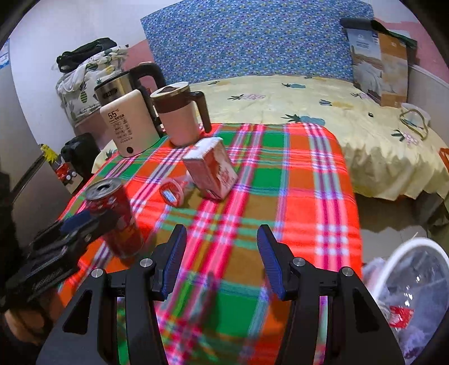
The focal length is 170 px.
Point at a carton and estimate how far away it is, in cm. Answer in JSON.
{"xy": [210, 171], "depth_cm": 21.9}
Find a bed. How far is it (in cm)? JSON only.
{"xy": [308, 98], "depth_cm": 70.7}
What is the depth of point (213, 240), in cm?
20.2
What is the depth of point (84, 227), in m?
0.115
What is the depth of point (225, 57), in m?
1.065
